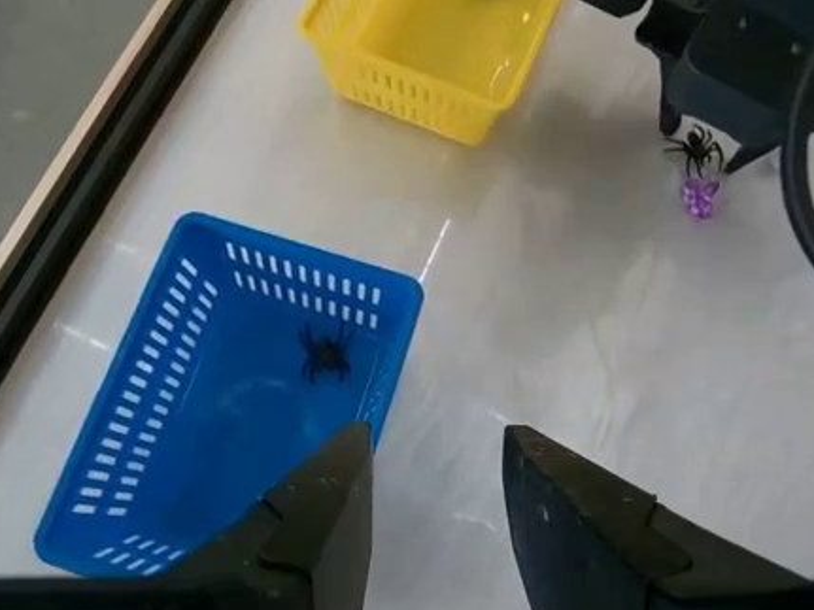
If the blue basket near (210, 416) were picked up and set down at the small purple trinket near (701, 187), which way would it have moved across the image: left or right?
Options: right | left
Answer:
right
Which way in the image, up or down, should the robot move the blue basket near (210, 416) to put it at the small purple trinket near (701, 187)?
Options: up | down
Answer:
up
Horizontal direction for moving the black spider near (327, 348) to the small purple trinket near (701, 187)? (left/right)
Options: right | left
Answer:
right
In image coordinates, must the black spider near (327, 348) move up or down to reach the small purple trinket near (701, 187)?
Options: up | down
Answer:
up
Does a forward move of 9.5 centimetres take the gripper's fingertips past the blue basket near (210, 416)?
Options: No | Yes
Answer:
No
